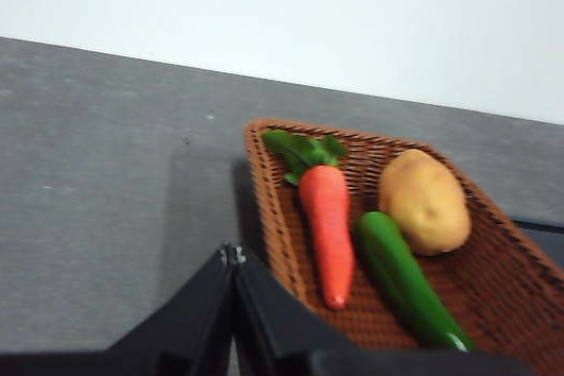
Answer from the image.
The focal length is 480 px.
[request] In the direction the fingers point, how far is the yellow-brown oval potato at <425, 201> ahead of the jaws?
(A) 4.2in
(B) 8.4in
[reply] (B)
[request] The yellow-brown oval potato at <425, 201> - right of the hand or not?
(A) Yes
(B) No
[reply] (A)
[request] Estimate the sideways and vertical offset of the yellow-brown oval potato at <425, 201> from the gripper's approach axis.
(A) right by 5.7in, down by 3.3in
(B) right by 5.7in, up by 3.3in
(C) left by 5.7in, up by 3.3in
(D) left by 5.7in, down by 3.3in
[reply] (A)
